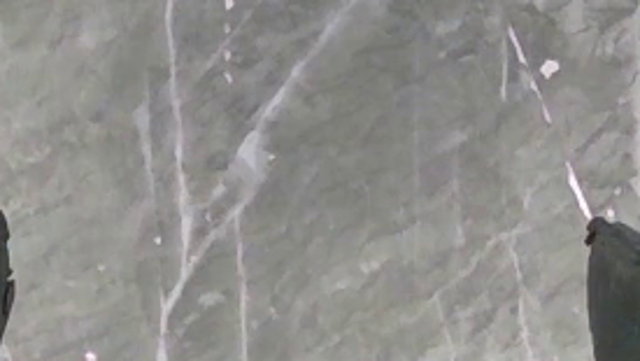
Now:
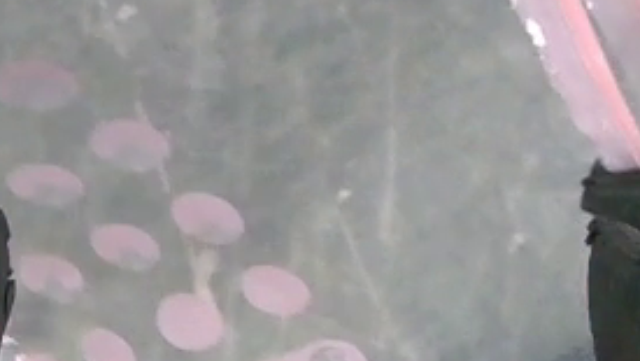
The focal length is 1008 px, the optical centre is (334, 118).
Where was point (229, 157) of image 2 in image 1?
out of view
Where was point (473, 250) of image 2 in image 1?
out of view
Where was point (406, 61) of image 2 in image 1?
out of view
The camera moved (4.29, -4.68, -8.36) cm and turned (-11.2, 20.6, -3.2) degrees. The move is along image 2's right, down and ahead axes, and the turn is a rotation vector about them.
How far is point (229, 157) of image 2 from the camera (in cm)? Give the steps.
Match in image 1: out of view, so can't triangulate
Depth ≈ 49.3 cm
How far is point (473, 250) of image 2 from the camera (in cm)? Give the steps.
Match in image 1: out of view, so can't triangulate
Depth ≈ 54.7 cm
